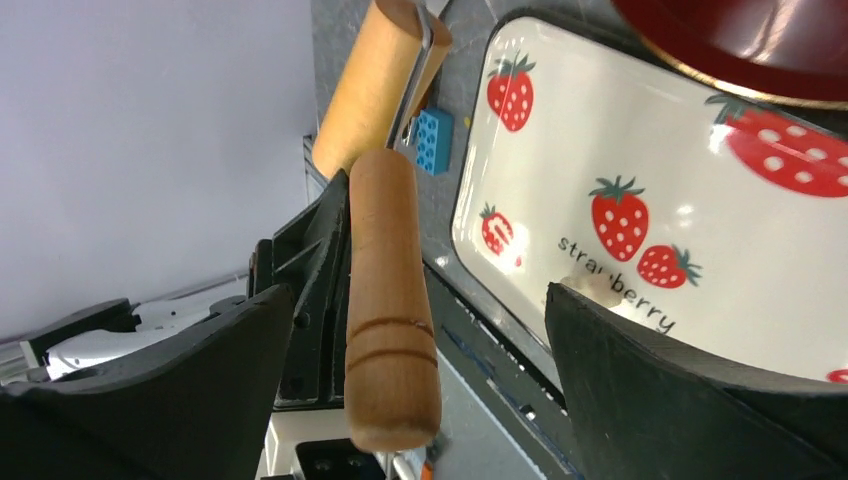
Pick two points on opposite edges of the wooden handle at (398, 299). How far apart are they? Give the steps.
Real size ≈ 2.6 cm
Endpoints: (349, 303), (427, 297)
Size in pixels = √((427 − 349)² + (303 − 297)²) = 78 px
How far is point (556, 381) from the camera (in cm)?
43.7
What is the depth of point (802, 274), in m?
0.234
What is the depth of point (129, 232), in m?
0.735
